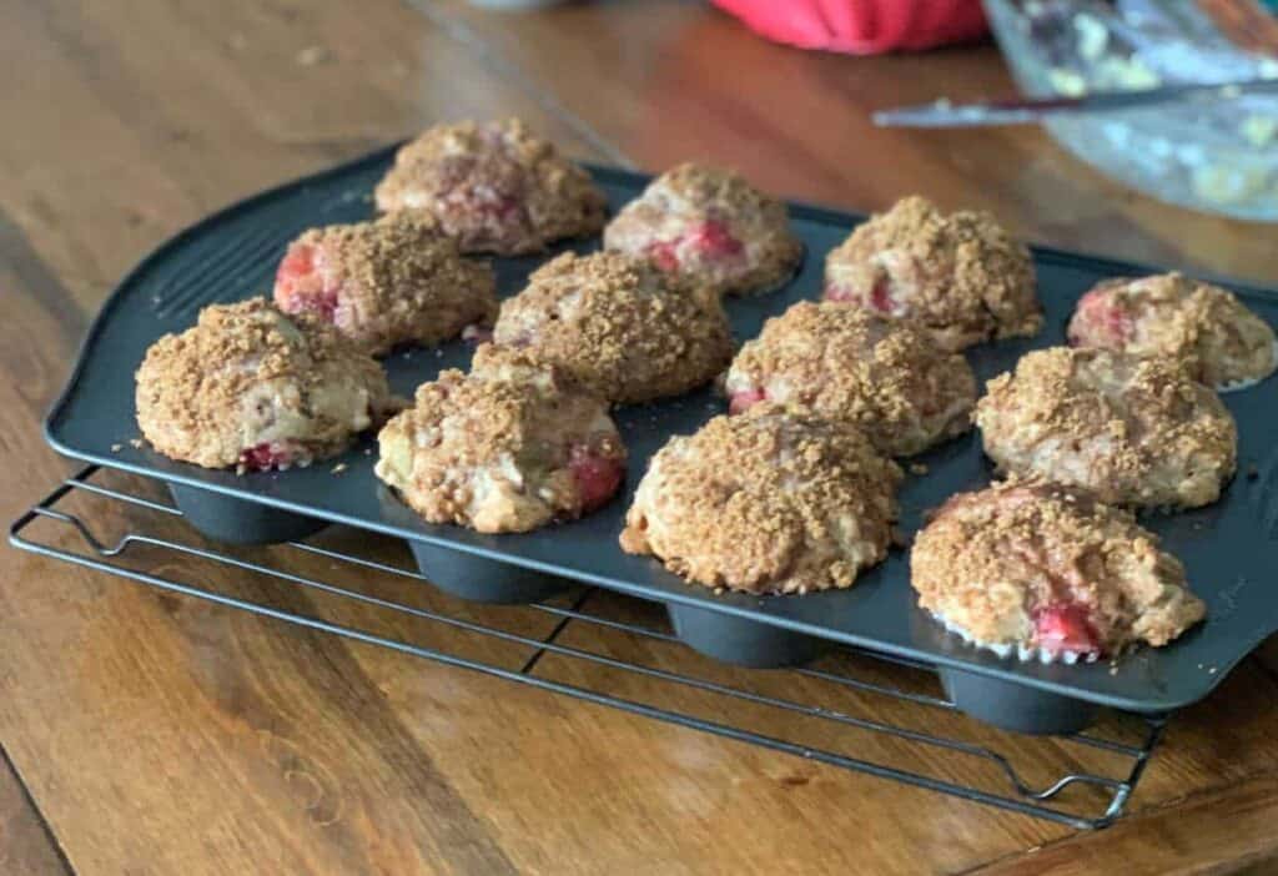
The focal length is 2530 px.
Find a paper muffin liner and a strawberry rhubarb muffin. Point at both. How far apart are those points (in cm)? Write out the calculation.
Paper muffin liner: pixel (1017, 648), depth ≈ 70.2 cm
Strawberry rhubarb muffin: pixel (1048, 575), depth ≈ 71.0 cm
Difference in the image plane ≈ 2.2 cm
Depth difference = 71.0 − 70.2 = 0.8 cm
Straight-line distance = √(difference in the image plane² + depth difference²) = √(2.2² + 0.8²) = 2.3 cm
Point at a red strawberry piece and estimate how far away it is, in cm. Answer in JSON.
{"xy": [305, 285], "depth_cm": 86.9}
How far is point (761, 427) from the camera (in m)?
0.765
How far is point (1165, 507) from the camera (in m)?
0.775
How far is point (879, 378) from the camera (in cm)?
80.5
